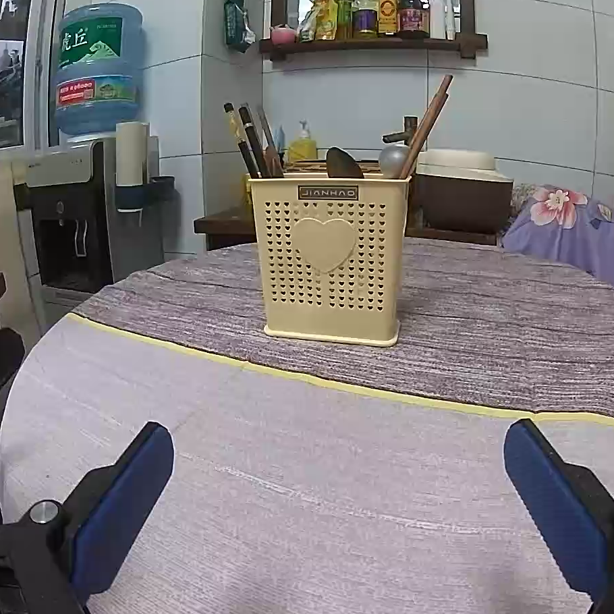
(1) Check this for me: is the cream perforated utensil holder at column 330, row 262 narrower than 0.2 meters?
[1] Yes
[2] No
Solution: 1
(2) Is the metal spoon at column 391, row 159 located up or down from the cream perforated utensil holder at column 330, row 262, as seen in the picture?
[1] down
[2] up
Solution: 2
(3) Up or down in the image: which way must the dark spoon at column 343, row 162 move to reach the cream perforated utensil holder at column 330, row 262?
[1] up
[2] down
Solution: 2
